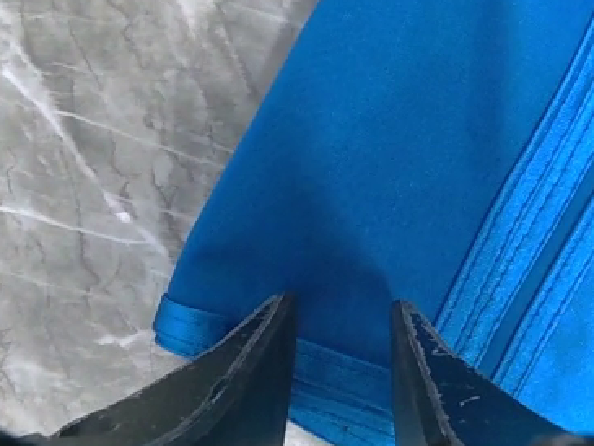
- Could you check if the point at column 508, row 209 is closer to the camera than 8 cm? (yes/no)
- no
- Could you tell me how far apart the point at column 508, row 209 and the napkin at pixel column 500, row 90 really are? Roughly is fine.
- From the point at column 508, row 209 to the napkin at pixel column 500, row 90 it is 3 cm.
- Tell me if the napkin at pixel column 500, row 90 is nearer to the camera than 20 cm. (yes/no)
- yes
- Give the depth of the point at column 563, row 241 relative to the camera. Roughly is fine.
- From the lens, the point at column 563, row 241 is about 16 cm away.
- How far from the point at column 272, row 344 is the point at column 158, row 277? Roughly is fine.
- Taking depth into account, the point at column 158, row 277 and the point at column 272, row 344 are 5 cm apart.
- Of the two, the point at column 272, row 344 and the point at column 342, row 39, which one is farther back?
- Ranking the point at column 272, row 344 and the point at column 342, row 39 by depth, the farther comes out as the point at column 342, row 39.
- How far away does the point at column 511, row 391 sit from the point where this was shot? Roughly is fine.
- From where the picture was taken, the point at column 511, row 391 is about 16 cm away.
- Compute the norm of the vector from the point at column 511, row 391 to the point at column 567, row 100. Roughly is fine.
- Taking depth into account, the point at column 511, row 391 and the point at column 567, row 100 are 8 cm apart.
